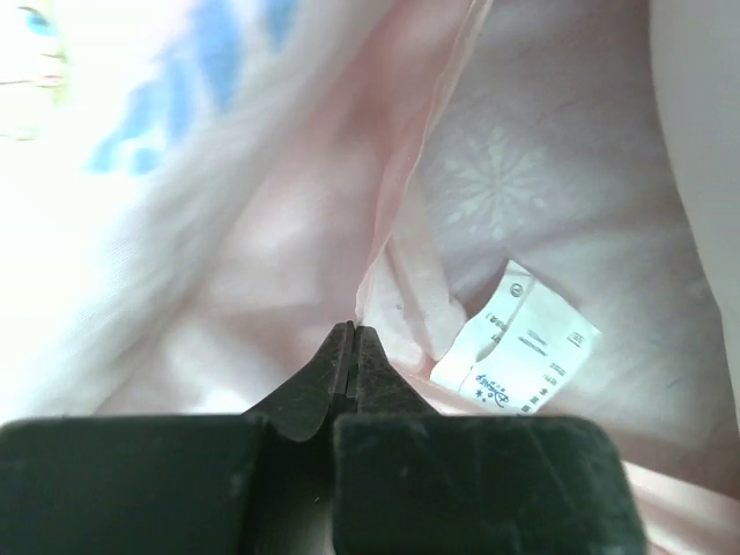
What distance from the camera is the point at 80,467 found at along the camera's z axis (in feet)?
0.104

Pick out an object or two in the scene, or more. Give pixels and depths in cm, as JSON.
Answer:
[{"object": "white care label", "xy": [513, 341], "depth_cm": 17.7}, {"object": "pillowcase", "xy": [405, 174], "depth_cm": 16.7}]

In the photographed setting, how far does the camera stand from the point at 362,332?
5.24 inches

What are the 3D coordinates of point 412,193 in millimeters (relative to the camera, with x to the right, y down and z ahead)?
(14, -34, 169)

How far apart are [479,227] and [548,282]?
3.5 centimetres

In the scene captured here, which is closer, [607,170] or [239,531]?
[239,531]

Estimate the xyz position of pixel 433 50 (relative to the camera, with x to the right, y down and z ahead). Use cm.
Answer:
(2.1, -8.0, 15.4)

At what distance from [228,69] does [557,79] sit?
0.116 m

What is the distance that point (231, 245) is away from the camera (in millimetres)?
175

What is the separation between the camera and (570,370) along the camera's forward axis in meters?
0.180

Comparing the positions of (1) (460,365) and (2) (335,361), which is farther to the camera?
(1) (460,365)

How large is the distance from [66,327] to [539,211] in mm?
177

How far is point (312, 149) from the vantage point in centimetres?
16.8

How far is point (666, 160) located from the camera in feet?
0.547

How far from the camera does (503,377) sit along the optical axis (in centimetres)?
17.8

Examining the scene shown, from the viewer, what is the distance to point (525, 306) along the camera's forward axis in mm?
175

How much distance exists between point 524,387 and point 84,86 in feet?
0.617

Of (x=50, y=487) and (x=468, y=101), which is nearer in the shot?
(x=50, y=487)
